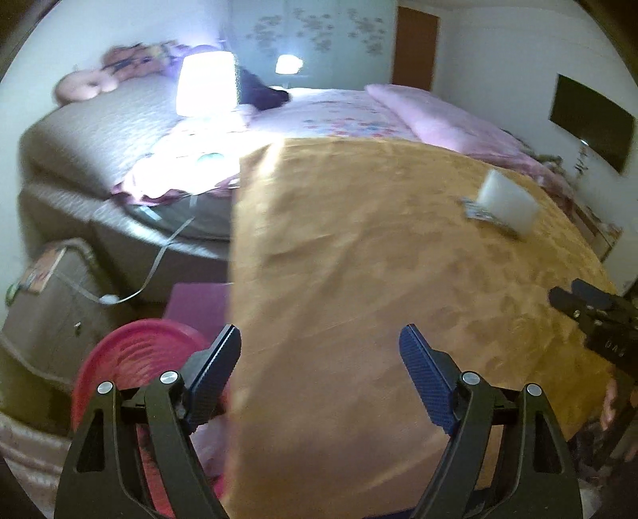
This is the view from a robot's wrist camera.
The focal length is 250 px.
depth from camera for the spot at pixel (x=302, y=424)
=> 11.3 centimeters or so.
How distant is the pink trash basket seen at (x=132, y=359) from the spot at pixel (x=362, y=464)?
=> About 25.8 centimeters.
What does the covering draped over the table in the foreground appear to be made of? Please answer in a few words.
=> Shiny patterned fabric
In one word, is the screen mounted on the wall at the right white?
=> Black
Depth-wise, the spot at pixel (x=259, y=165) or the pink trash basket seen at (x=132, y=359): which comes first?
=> The pink trash basket seen at (x=132, y=359), I think.
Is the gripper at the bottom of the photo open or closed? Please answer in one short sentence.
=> The gripper is open.
